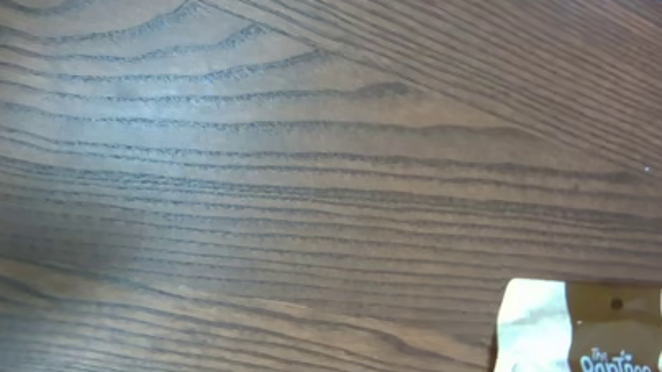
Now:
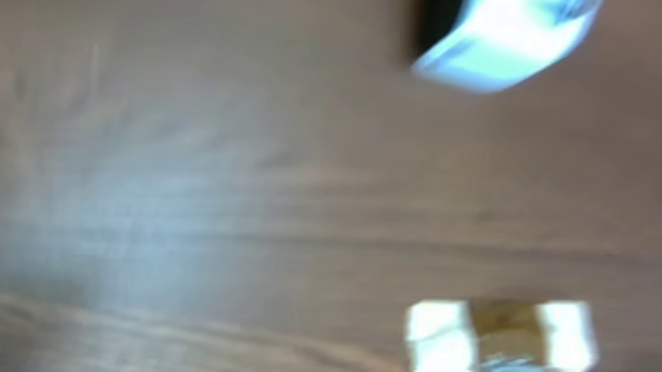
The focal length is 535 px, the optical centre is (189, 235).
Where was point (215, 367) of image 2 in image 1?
[271, 356]
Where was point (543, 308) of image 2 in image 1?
out of view
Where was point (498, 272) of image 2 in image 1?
[618, 245]
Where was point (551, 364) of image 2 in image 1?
[660, 364]
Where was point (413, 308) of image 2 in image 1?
[507, 287]
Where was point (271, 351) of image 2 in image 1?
[340, 336]
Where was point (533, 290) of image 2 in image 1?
[651, 267]
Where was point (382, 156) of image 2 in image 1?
[515, 88]
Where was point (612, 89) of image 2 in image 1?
out of view
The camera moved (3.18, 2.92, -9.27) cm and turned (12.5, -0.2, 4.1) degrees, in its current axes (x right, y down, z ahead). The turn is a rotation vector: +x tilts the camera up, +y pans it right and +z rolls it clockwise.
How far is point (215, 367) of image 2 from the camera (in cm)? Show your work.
Match in image 1: (271, 356)
Lens distortion: small
Corrected for the turn = (271, 356) rotated by (-12.5, 0.2, -4.1) degrees = (293, 480)
Shift in y = 480 - 367 = 113 px
Pixels from centre = 480 - 235 = 245 px
Depth = (focal length * move down - pixels from centre * move ahead) / shift = (535 * 2.92 - 245 * (-9.27)) / 113 = (1562.2 - (-2271.15)) / 113 = 3833.35 / 113 = 33.9 cm
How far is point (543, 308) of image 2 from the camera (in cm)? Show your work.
Match in image 1: out of view, so can't triangulate
Estimated depth ≈ 41.4 cm
